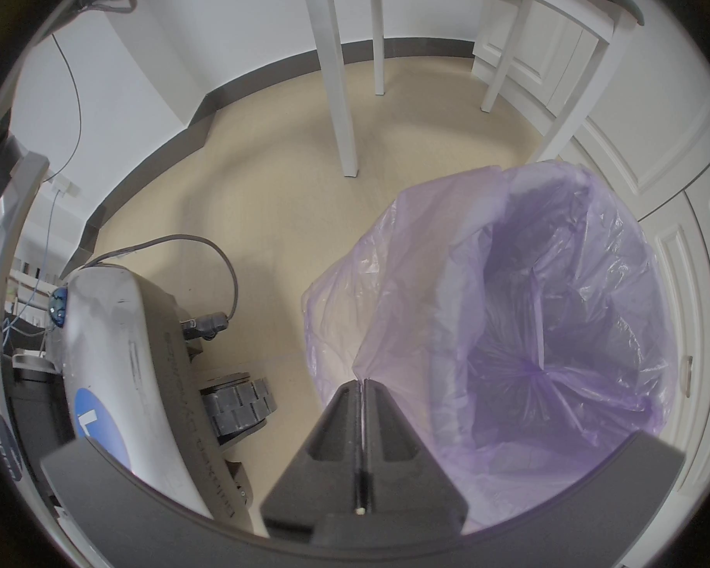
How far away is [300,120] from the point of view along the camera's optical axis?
0.47 meters

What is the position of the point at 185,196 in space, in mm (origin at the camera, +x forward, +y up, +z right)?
(454, 255, -504)

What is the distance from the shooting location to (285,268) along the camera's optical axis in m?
0.35

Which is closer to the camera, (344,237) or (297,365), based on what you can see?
(297,365)

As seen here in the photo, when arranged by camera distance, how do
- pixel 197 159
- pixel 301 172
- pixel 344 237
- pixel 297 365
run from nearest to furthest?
1. pixel 297 365
2. pixel 344 237
3. pixel 301 172
4. pixel 197 159

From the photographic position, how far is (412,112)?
43.1 centimetres

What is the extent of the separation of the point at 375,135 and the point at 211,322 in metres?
0.51

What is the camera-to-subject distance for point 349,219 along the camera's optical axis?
0.36m

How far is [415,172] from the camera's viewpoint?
0.37m

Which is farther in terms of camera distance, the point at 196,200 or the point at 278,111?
the point at 278,111

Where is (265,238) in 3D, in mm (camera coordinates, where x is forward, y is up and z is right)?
(372, 89, -178)

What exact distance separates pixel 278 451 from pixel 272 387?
117 mm

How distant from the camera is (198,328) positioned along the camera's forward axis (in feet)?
0.73

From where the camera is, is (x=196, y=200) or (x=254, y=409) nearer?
(x=254, y=409)

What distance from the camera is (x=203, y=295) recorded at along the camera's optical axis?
0.36m

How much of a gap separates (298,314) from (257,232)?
19.4cm

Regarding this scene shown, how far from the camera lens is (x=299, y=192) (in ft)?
1.28

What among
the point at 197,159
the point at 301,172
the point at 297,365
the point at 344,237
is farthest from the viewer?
the point at 197,159

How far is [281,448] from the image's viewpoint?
271mm

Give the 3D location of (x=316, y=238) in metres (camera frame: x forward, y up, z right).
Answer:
(0.358, 0.082, -0.070)

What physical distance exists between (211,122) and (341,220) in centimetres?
77.2

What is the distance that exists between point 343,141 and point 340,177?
0.09 m

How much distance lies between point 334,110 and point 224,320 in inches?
13.49
